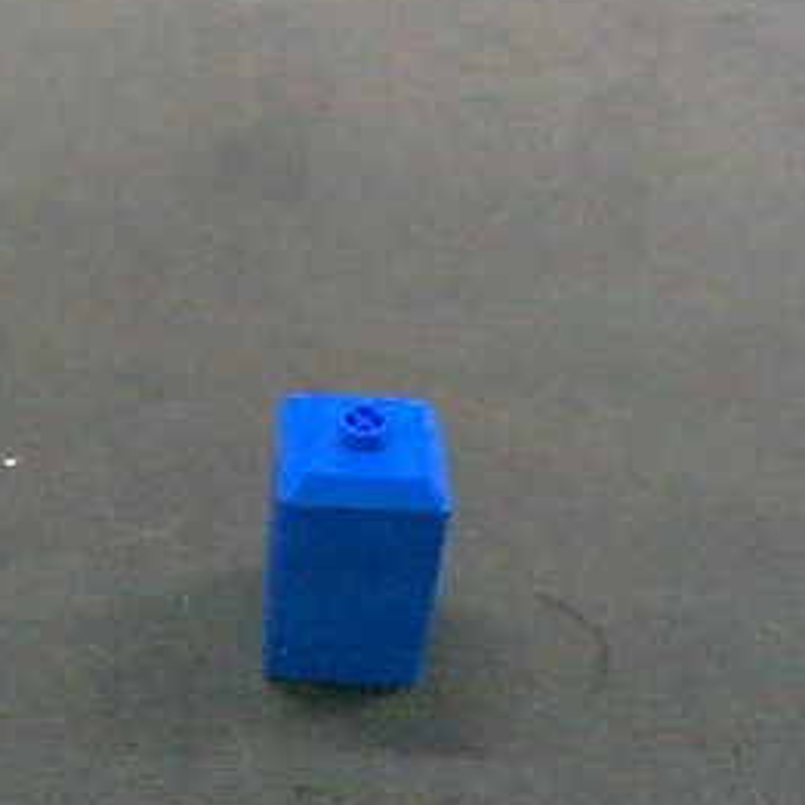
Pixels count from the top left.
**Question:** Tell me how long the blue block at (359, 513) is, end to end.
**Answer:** 8.2 centimeters, roughly.

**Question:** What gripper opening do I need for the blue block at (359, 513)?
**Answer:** Approximately 4.4 centimeters.

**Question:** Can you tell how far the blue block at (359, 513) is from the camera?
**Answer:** About 31.5 centimeters.

